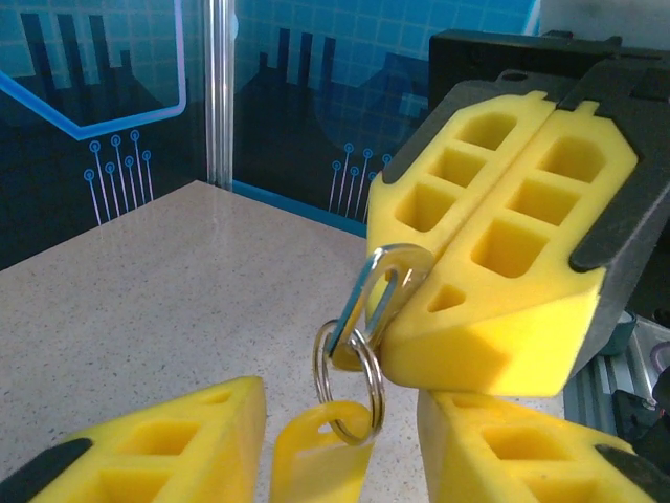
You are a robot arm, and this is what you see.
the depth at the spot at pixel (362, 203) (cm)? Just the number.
77.1
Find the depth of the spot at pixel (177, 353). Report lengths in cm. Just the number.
45.5
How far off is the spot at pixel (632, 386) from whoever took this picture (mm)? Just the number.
507
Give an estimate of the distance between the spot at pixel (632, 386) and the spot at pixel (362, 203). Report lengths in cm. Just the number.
49.0
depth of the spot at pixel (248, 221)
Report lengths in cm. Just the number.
71.9
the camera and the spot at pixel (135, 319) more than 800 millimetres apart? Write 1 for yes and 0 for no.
0
